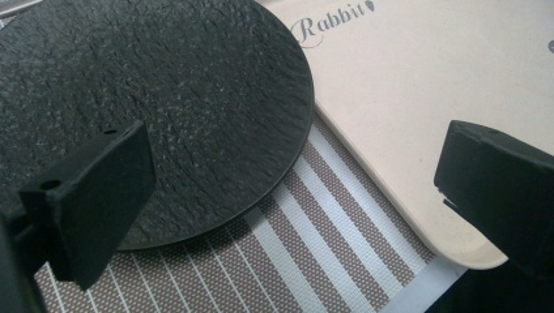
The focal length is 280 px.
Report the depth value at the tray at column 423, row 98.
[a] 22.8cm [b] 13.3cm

a

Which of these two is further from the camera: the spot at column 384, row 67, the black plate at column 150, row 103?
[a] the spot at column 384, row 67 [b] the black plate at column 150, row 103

a

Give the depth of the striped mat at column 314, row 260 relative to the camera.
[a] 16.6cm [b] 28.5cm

a

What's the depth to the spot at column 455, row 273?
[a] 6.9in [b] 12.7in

a

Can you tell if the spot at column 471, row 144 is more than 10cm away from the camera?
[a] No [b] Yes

a

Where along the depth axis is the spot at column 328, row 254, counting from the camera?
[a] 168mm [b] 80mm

a

